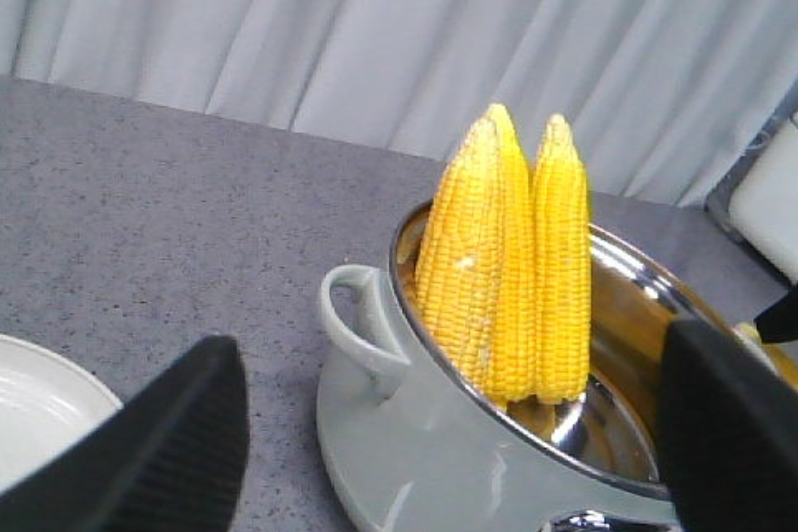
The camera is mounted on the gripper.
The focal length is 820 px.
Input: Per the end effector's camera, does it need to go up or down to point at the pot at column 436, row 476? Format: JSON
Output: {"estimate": "down"}
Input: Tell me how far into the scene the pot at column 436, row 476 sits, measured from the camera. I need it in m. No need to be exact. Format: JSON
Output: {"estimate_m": 0.38}
